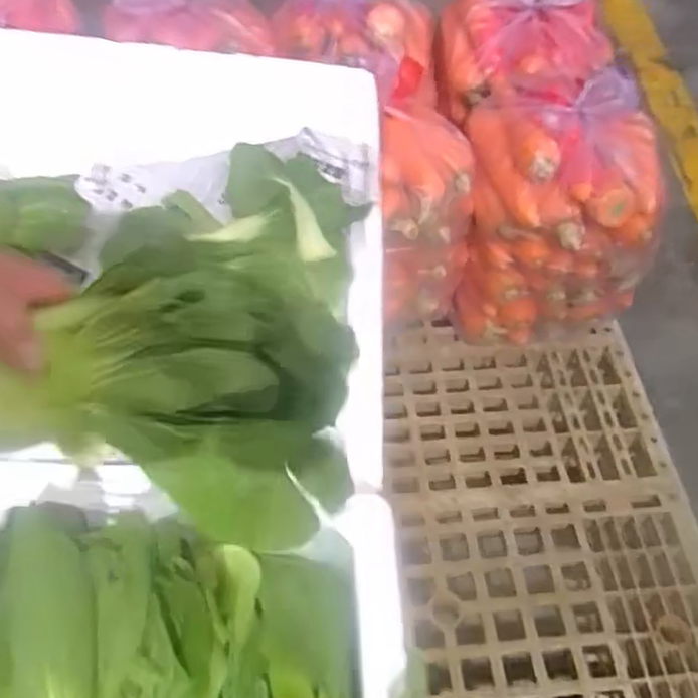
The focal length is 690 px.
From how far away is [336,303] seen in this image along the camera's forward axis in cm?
63.1

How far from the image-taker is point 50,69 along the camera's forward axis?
0.72m

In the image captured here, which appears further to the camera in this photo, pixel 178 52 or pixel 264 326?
pixel 178 52

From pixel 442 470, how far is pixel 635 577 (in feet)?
0.85

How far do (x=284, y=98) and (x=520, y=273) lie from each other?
0.36m

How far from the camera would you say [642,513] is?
0.86m

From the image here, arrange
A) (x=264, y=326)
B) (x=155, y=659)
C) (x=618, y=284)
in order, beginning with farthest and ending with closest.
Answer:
(x=618, y=284), (x=155, y=659), (x=264, y=326)

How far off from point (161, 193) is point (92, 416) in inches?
14.26

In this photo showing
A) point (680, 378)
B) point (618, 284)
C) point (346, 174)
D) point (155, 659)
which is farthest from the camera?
point (680, 378)

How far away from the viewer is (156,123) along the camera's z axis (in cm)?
75.3

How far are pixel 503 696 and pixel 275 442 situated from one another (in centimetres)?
52.8

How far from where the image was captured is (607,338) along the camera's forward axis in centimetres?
100.8

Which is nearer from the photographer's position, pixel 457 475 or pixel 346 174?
pixel 346 174

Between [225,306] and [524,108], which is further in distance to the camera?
[524,108]

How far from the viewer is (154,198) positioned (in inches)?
25.73

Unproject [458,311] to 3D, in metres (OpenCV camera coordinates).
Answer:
(0.161, -0.056, 1.016)

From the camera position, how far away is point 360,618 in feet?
1.57

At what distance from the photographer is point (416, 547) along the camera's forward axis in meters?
0.82

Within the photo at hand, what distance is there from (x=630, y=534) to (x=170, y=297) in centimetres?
71.1

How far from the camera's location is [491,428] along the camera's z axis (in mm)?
924

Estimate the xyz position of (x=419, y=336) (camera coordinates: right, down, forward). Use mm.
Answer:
(103, -18, 998)

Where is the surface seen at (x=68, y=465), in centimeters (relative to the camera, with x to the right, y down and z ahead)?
(-22.4, 9.3, 55.0)

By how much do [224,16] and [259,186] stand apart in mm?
447
